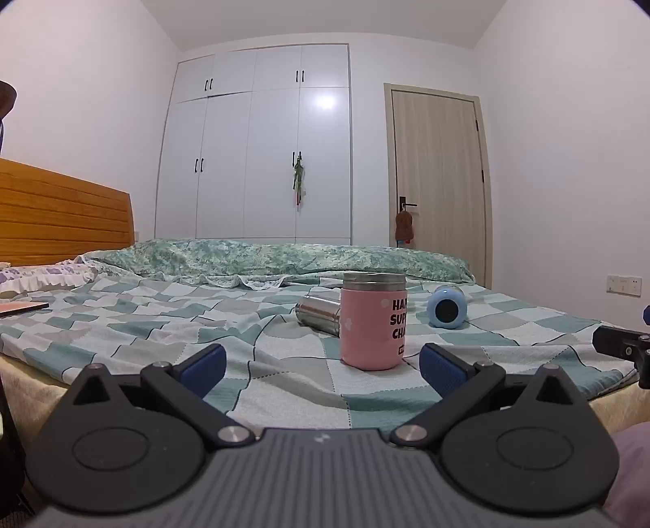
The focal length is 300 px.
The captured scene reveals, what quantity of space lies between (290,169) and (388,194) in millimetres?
794

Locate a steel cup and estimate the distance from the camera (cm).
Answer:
(319, 313), 52.7 cm

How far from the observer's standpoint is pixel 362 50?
224.6 centimetres

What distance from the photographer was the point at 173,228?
2358 millimetres

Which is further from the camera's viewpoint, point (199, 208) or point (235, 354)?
point (199, 208)

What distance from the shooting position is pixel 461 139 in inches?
89.29

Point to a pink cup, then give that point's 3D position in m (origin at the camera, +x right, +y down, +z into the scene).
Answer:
(373, 323), at (0.053, 0.059, 0.332)

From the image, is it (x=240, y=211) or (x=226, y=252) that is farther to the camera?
(x=240, y=211)

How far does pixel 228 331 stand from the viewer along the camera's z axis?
1.431 ft

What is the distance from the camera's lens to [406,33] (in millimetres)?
2169

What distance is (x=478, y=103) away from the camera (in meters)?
2.241

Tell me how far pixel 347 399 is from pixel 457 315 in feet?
1.189

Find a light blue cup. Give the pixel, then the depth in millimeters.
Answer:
(446,307), 535 millimeters

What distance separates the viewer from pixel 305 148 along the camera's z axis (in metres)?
2.301

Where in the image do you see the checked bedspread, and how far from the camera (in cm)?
(163, 325), 45.0 cm

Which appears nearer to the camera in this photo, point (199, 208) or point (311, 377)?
point (311, 377)

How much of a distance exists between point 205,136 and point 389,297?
256.8cm

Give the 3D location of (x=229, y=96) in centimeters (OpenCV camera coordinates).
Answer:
(-85.9, -154.6, 229.0)

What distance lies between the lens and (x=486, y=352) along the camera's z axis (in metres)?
0.332

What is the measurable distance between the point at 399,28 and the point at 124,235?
294.1cm

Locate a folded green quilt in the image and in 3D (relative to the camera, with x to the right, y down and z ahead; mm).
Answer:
(284,256), at (-164, -55, 1218)

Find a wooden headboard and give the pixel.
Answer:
(61, 215)

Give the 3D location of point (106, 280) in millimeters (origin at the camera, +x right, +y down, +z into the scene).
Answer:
(-812, 37, 913)
